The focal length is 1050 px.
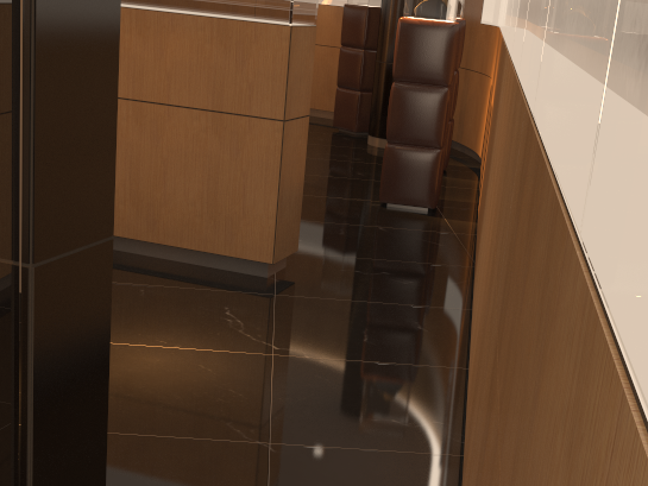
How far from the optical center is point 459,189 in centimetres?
980

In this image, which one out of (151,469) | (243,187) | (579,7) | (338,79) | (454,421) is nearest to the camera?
(579,7)

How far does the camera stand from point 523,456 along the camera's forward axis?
1.31m

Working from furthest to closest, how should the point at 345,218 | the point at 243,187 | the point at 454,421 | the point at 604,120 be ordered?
the point at 345,218
the point at 243,187
the point at 454,421
the point at 604,120

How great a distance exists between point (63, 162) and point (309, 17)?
3.57 m

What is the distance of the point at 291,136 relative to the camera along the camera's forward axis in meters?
6.10

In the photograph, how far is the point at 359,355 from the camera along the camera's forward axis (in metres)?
5.03

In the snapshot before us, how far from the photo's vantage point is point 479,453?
2.54 m

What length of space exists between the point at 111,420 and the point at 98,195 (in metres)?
1.41

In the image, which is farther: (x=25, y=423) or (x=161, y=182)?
(x=161, y=182)

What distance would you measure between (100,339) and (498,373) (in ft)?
4.40

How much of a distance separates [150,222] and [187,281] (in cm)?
55

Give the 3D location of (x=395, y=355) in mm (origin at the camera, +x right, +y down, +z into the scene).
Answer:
(346, 547, 5076)

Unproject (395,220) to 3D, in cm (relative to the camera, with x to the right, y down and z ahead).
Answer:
(55, -17, 818)

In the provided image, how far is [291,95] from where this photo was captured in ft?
19.7

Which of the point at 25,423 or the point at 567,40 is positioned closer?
the point at 567,40

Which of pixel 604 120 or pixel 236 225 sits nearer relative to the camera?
pixel 604 120

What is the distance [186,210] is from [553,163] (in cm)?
487

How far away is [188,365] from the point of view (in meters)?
4.70

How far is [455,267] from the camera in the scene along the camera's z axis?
22.6ft

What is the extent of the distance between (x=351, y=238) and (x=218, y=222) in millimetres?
1478

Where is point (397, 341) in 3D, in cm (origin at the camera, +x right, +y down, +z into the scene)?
(37, 50, 529)

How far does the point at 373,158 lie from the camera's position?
11148 mm
